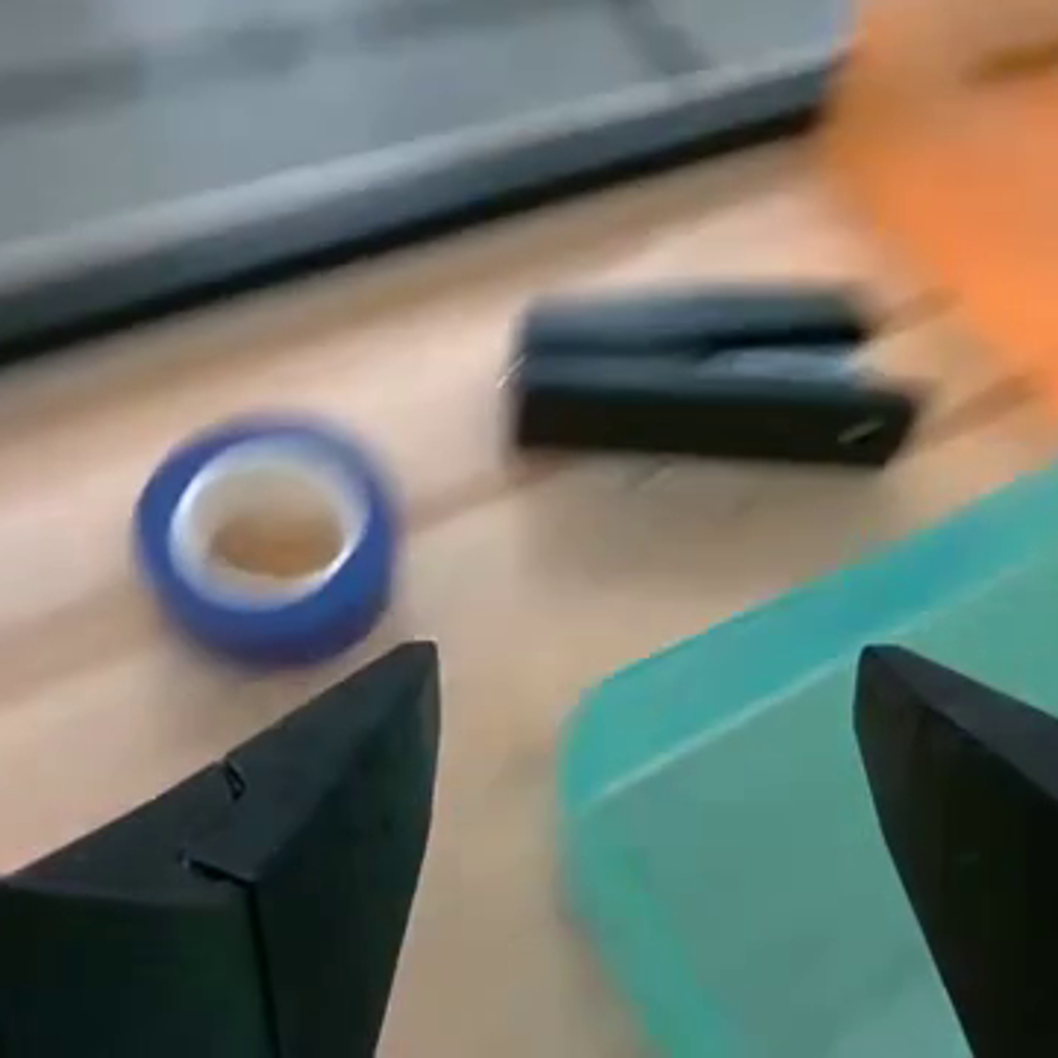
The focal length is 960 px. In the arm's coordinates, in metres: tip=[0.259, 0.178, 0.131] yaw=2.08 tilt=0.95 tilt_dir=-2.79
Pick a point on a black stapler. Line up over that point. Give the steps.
Black stapler: pixel (695, 368)
Going straight down, the gripper lands at: (484, 932)
Offset right in the picture ≈ 0.049 m
Offset up in the picture ≈ 0.147 m
Picture right, in the arm's axes = (cos(yaw), sin(yaw)) = (cos(2.08), sin(2.08)) = (-0.487, 0.873)
Picture up, in the arm's axes = (-sin(yaw), cos(yaw)) = (-0.873, -0.487)
Move = offset right × picture right + offset up × picture up = 0.049 × (-0.487, 0.873) + 0.147 × (-0.873, -0.487) = (-0.152, -0.029) m
New position = tip + move = (0.259, 0.178) + (-0.152, -0.029) = (0.107, 0.149) m
Length of the move = √((-0.152)² + (-0.029)²) = 0.155 m
Already lined up (within 0.02 m)? 0.155 ≥ 0.02, so no
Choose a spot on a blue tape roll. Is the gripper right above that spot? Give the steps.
Blue tape roll: pixel (283, 618)
Going straight down, the gripper lands at: (484, 932)
Offset right in the picture ≈ -0.053 m
Offset up in the picture ≈ 0.063 m
Picture right, in the arm's axes = (cos(yaw), sin(yaw)) = (cos(2.08), sin(2.08)) = (-0.487, 0.873)
Picture up, in the arm's axes = (-sin(yaw), cos(yaw)) = (-0.873, -0.487)
Move = offset right × picture right + offset up × picture up = -0.053 × (-0.487, 0.873) + 0.063 × (-0.873, -0.487) = (-0.029, -0.077) m
New position = tip + move = (0.259, 0.178) + (-0.029, -0.077) = (0.230, 0.101) m
Length of the move = √((-0.029)² + (-0.077)²) = 0.082 m
Lined up (within 0.02 m)? 0.082 ≥ 0.02, so no
